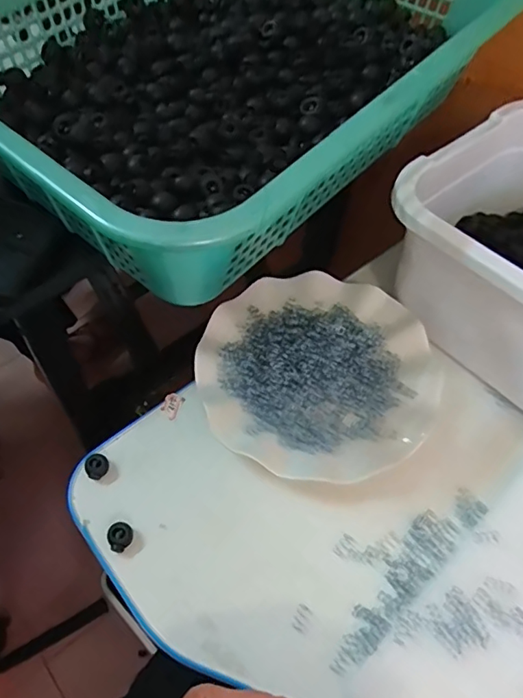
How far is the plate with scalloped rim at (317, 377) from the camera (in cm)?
41.7
